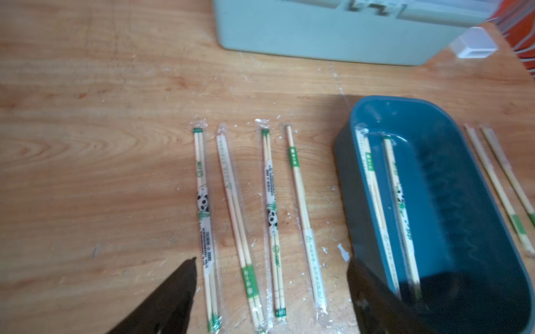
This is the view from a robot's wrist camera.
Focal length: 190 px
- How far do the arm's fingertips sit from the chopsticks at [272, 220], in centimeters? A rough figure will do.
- Something like 12 centimeters.
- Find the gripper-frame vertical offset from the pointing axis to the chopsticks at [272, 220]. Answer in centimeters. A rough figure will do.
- You'd move 7 centimeters down.
